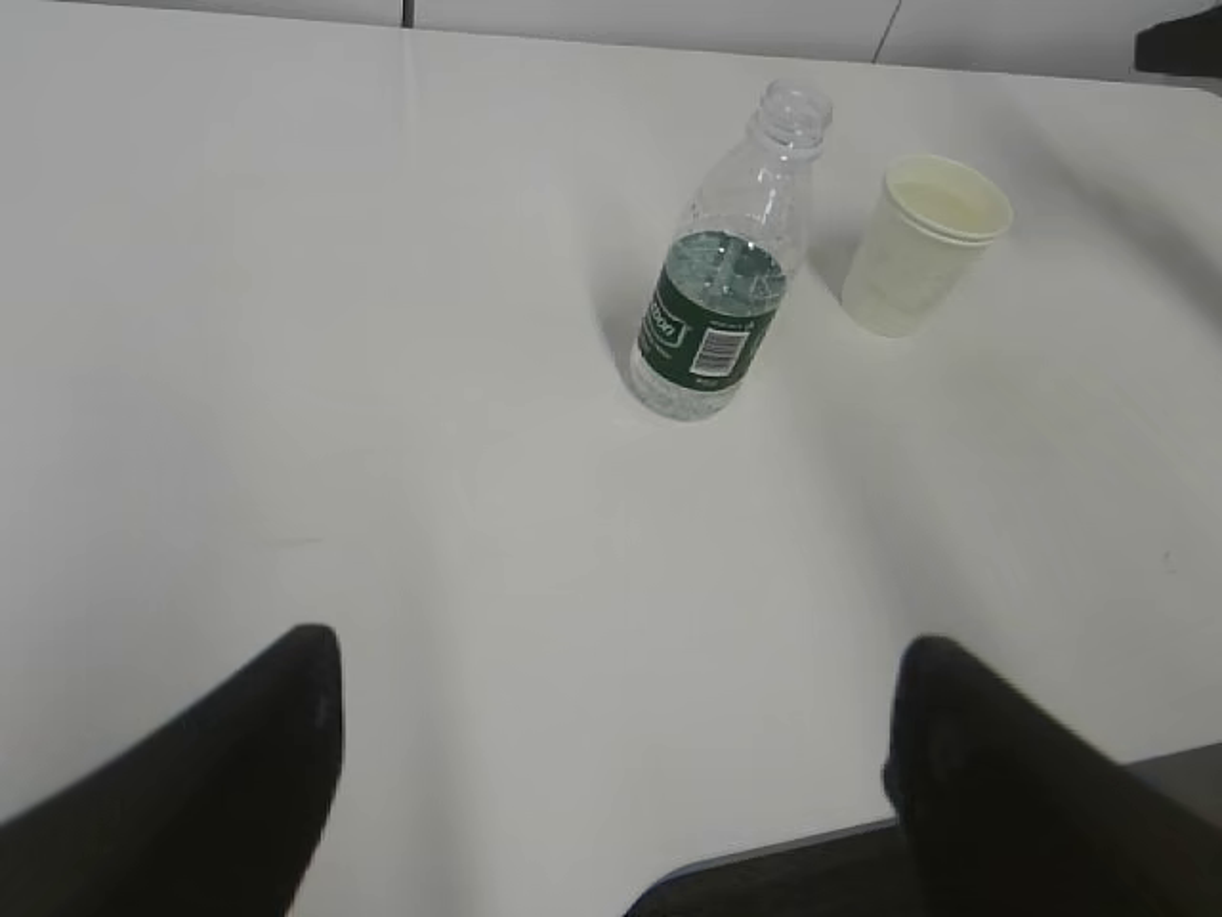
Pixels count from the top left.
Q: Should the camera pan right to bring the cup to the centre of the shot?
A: yes
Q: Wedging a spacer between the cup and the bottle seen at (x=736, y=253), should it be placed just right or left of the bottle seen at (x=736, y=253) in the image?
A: right
